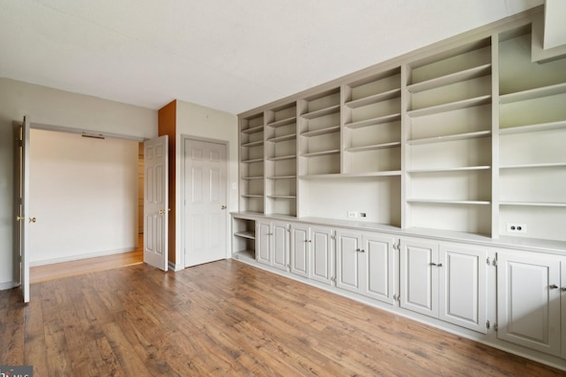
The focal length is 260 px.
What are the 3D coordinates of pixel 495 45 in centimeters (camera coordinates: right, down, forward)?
(189, -128, 239)

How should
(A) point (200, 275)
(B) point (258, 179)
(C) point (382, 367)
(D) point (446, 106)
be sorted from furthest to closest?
(B) point (258, 179) → (A) point (200, 275) → (D) point (446, 106) → (C) point (382, 367)

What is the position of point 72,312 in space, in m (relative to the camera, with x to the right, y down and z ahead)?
(-2.26, 1.32, 2.75)

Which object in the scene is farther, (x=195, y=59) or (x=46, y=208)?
(x=46, y=208)

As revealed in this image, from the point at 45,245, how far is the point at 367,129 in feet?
18.6

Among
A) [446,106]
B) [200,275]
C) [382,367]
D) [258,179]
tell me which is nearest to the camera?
[382,367]

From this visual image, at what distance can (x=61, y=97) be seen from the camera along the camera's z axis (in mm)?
3601

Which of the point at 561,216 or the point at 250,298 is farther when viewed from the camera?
the point at 250,298

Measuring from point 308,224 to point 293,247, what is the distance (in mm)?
463

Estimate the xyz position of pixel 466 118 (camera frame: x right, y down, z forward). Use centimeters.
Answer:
(189, -73, 277)

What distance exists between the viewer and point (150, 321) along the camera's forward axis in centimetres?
260

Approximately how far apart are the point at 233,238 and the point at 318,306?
2434 mm

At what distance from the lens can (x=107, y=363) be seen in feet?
6.51

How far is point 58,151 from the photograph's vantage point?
461 centimetres

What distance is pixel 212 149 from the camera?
4.69m

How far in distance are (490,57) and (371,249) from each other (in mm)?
2238

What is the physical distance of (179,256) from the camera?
166 inches

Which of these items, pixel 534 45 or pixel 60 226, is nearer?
pixel 534 45

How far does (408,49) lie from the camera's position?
2737mm

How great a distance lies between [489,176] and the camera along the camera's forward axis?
8.68ft

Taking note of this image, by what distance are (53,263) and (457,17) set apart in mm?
6592

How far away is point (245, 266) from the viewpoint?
4.48 metres

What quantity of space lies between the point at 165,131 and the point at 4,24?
234 cm
